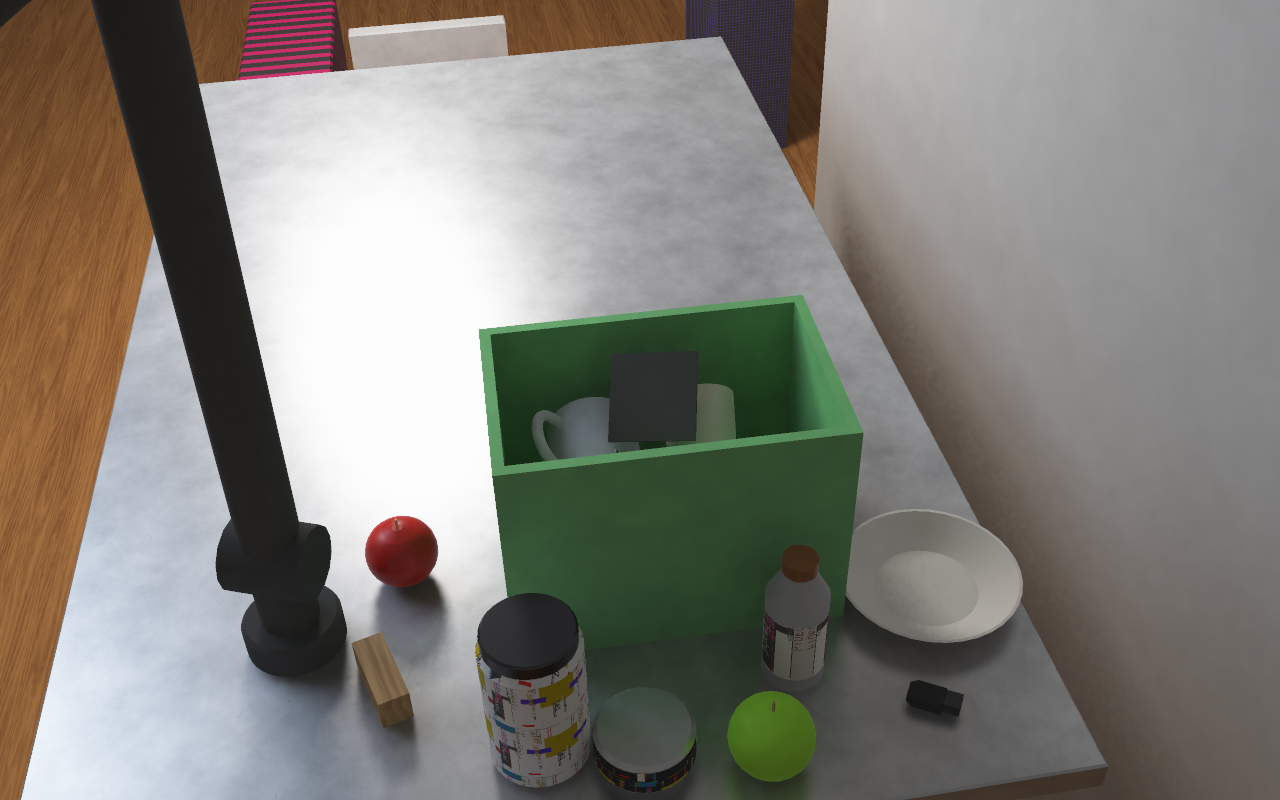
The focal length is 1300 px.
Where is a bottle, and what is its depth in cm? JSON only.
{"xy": [795, 622], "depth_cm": 106.9}
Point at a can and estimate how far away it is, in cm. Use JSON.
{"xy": [644, 740], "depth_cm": 104.6}
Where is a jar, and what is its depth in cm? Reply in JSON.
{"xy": [534, 689], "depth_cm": 97.1}
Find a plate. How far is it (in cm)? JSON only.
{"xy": [932, 576], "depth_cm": 122.0}
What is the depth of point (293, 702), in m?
1.13
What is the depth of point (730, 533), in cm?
110.0
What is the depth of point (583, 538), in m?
1.08
